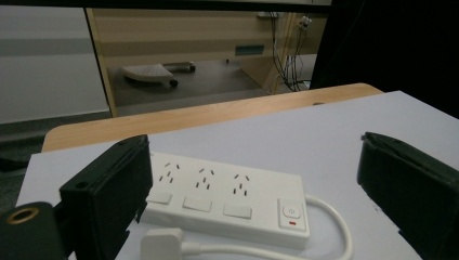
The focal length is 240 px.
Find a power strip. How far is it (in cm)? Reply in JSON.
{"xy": [223, 199], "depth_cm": 26.1}
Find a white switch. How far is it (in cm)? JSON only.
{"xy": [239, 211], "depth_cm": 24.9}
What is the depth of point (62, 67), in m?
1.13
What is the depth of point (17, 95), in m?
1.13
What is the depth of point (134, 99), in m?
1.64
